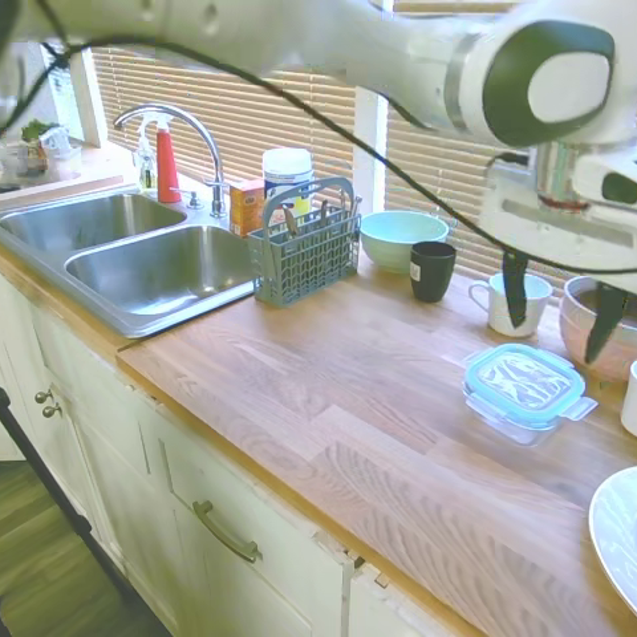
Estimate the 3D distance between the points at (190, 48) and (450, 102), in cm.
21.0
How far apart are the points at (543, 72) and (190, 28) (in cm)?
23.4
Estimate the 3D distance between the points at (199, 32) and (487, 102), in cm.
20.5
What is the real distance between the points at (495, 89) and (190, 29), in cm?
20.9
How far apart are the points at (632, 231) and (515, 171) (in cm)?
13.4
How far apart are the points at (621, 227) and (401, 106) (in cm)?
21.9
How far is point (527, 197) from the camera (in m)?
0.509
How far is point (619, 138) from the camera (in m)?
0.418
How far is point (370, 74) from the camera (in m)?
0.433
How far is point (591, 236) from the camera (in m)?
0.466
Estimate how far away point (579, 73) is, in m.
0.360
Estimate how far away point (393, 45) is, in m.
0.430
